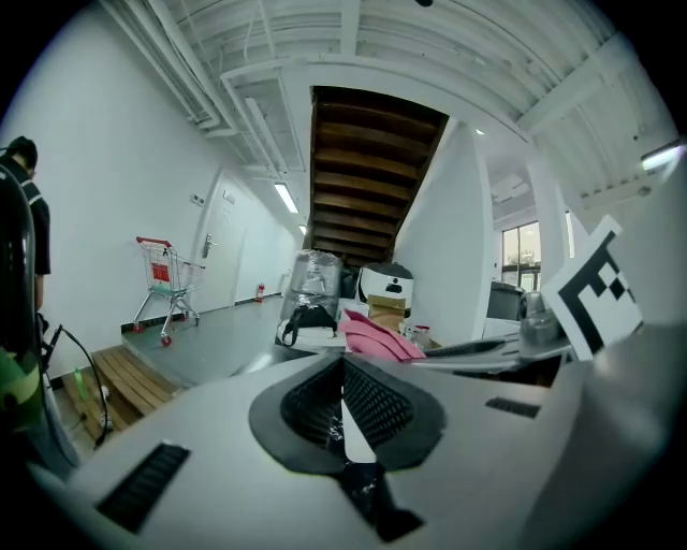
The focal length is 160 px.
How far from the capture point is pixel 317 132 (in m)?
1.294

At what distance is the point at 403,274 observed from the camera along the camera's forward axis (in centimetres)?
152.5

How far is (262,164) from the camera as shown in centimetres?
200.0

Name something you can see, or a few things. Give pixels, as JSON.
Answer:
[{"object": "towel", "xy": [379, 335]}]

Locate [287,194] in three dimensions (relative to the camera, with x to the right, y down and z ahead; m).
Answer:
(-1.020, -1.451, 2.744)

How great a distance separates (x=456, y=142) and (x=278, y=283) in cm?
487.3

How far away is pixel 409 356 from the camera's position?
0.490 feet

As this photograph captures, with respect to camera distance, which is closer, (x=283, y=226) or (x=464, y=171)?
(x=464, y=171)

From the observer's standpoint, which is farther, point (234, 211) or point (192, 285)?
point (234, 211)

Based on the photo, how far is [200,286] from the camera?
1791 millimetres

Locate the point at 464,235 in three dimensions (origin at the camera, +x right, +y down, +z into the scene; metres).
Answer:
(0.917, -0.282, 1.034)

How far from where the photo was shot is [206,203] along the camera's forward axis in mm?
1640

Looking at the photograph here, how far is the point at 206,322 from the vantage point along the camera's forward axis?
5.465 ft

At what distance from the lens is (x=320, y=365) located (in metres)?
0.088

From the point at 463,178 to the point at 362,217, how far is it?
4.408 feet

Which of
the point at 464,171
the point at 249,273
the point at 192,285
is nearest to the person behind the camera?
the point at 464,171

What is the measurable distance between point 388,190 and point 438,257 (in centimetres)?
97.6

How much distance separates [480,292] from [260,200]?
3.666m
